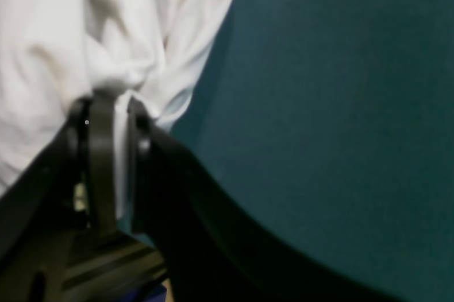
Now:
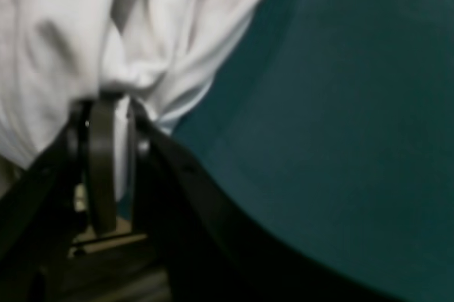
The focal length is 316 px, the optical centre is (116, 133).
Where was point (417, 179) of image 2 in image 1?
[288, 151]
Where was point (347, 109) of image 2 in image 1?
[241, 97]
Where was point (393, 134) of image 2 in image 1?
[272, 116]
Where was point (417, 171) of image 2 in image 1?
[288, 144]
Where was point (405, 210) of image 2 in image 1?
[281, 176]
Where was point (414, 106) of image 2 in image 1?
[285, 94]
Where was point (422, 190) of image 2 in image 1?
[292, 159]
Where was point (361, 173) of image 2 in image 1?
[251, 148]
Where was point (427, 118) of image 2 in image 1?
[294, 103]
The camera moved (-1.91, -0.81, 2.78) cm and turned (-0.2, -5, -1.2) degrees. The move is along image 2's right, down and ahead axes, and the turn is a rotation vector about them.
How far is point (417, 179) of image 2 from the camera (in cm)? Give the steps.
In image 1: (288, 151)
Lens distortion: small
Corrected for the turn = (288, 151) rotated by (0.2, 5, 1.2) degrees = (325, 155)
Disparity in x = 325 − 417 = -92 px
Pixels from centre = 325 − 116 = 209 px
Depth = (focal length × move right − pixels from centre × move ahead) / disparity = (316 × (-1.91) − 209 × 2.78) / (-92) = (-603.56 − 581.02) / (-92) = -1184.58 / (-92) = 12.9 cm
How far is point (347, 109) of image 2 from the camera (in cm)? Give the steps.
In image 1: (241, 97)
Lens distortion: small
Corrected for the turn = (241, 97) rotated by (0.2, 5, 1.2) degrees = (275, 97)
Disparity in x = 275 − 347 = -72 px
Pixels from centre = 275 − 116 = 159 px
Depth = (focal length × move right − pixels from centre × move ahead) / disparity = (316 × (-1.91) − 159 × 2.78) / (-72) = (-603.56 − 442.02) / (-72) = -1045.58 / (-72) = 14.5 cm
